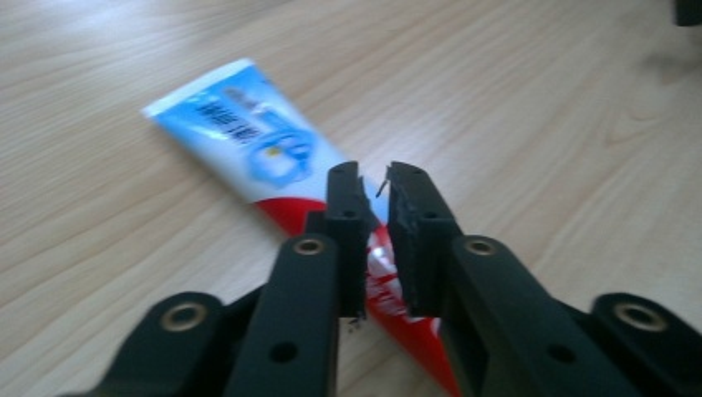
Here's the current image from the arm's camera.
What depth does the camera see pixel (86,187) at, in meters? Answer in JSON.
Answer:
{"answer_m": 0.162}
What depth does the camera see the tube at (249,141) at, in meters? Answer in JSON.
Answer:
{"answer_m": 0.151}
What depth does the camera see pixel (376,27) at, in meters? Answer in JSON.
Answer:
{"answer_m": 0.226}
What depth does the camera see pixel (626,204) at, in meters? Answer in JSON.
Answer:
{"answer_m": 0.180}
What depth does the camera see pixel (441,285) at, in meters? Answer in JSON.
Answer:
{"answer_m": 0.085}
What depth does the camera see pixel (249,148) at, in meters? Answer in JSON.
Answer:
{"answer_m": 0.149}
